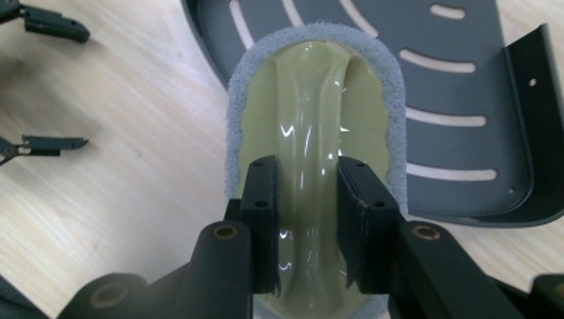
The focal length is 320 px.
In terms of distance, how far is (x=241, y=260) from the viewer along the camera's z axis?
0.062m

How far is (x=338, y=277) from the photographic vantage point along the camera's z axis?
0.101m

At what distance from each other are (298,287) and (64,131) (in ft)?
0.812

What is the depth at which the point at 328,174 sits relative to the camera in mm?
102

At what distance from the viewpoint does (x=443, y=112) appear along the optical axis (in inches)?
9.35

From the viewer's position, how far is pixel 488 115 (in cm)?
23.5

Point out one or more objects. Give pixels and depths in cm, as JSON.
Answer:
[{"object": "dark grey tray", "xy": [478, 99], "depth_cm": 23.6}]

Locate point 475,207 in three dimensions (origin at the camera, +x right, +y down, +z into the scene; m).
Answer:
(0.144, 0.036, 0.235)

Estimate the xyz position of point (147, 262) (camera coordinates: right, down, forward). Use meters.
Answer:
(-0.107, 0.082, 0.249)

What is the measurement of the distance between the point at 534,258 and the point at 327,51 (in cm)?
23.4

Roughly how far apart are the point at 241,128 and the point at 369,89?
5.4 cm

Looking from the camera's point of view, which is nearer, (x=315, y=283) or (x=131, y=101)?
(x=315, y=283)

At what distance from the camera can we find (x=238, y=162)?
129 millimetres

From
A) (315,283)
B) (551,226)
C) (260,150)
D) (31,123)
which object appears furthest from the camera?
(31,123)

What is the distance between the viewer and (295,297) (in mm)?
101

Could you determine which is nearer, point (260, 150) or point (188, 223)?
point (260, 150)

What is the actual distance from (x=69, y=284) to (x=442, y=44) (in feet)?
1.144

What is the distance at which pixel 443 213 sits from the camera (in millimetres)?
235
